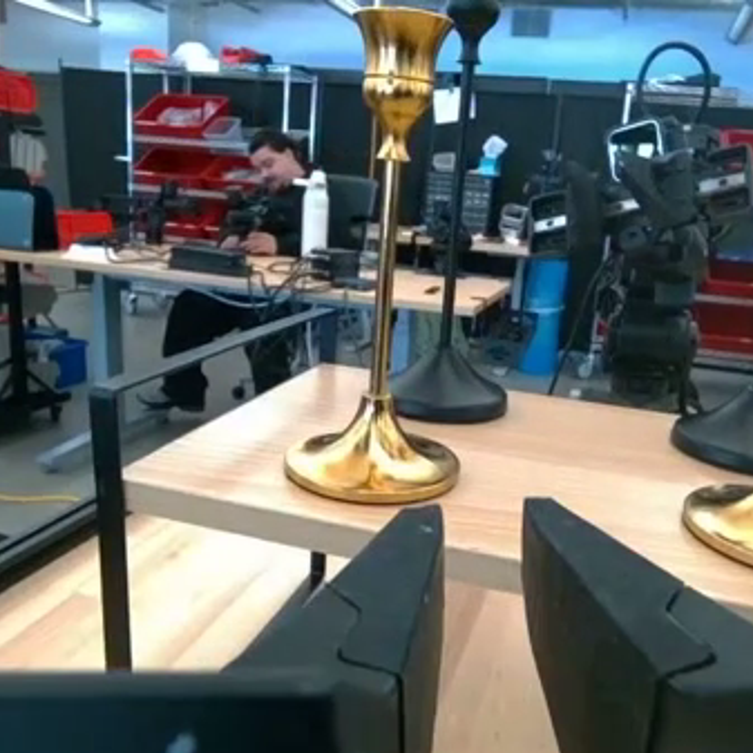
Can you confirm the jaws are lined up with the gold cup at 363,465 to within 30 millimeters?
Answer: no
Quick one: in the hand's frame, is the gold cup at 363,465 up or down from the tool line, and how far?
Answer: down 55 millimeters
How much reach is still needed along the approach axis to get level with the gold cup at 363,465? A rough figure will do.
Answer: 145 millimeters
